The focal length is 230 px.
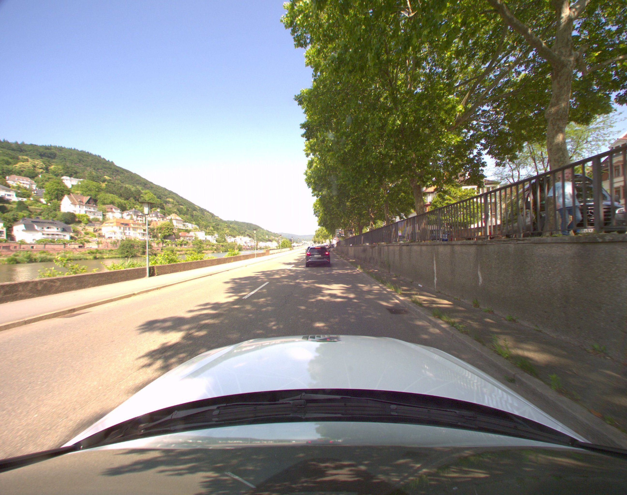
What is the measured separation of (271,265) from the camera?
20.1 m

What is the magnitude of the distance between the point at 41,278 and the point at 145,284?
3.85m

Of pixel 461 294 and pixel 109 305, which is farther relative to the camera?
pixel 109 305

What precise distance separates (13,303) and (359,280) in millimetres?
11631

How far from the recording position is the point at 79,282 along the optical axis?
9538mm

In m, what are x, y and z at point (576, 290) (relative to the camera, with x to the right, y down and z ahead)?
(3.39, 0.57, 3.08)

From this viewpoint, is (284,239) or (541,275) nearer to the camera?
(541,275)

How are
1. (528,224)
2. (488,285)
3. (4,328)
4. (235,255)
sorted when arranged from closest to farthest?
1. (528,224)
2. (488,285)
3. (4,328)
4. (235,255)

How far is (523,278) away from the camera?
3.90 metres

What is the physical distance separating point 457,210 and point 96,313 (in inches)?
383

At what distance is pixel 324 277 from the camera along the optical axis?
1130 centimetres

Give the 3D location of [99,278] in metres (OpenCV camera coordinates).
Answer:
(-9.67, 1.39, 10.38)

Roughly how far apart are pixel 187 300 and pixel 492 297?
7.81m

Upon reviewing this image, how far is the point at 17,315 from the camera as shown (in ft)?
18.8

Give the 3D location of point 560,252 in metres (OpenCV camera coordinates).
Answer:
(3.41, 0.08, 3.29)

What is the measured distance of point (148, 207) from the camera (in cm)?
1317

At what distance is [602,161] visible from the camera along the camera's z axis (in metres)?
2.91

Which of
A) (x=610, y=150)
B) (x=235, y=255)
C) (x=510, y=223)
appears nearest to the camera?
(x=610, y=150)

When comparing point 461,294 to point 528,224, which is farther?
point 461,294

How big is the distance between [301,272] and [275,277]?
2.36 meters

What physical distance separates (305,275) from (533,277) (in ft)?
31.7

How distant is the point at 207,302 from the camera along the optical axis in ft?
21.9

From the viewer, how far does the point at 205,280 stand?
11910 mm
